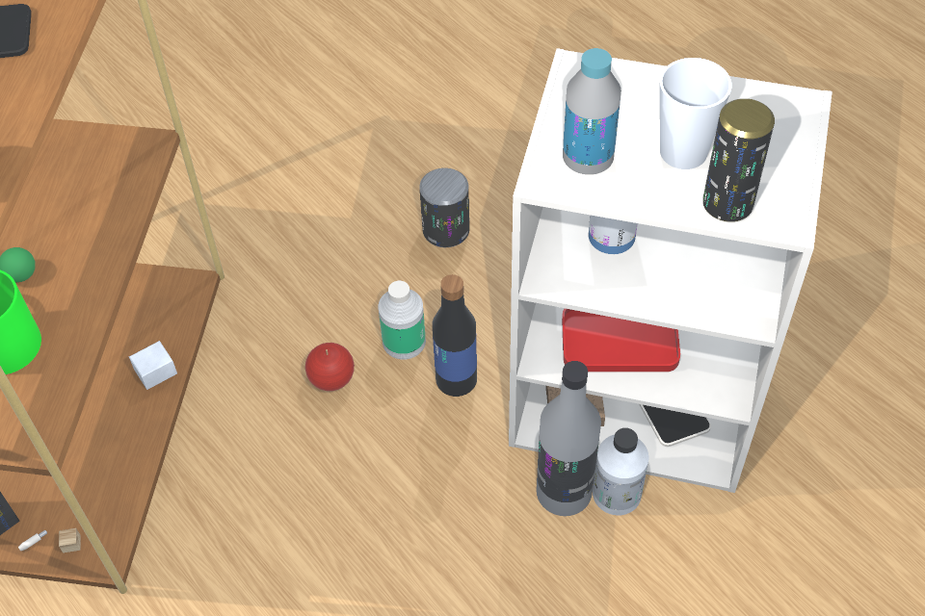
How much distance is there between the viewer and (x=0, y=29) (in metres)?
1.381

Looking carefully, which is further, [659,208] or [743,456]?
[743,456]

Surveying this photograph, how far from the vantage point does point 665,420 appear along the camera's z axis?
5.937ft

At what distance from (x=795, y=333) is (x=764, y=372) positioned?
1.299 ft

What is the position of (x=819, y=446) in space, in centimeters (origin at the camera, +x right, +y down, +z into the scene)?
(49.5, 19.2, 180.0)

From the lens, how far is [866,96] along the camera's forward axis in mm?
2187

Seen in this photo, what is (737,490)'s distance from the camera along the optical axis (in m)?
1.762

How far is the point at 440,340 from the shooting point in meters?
1.752

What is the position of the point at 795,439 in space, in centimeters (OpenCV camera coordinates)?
(46.4, 18.3, 180.7)

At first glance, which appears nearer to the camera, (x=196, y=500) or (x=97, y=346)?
(x=97, y=346)

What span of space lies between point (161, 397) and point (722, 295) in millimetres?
820

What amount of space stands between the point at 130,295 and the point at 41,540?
0.408m

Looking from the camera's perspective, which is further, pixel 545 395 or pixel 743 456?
pixel 545 395

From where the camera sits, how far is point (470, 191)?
6.836 ft

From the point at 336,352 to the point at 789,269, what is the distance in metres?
0.668

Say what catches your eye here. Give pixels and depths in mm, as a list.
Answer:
- ball (17, 264): 1554 mm

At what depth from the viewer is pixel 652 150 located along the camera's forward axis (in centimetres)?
140.8

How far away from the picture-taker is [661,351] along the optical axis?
1.672 meters
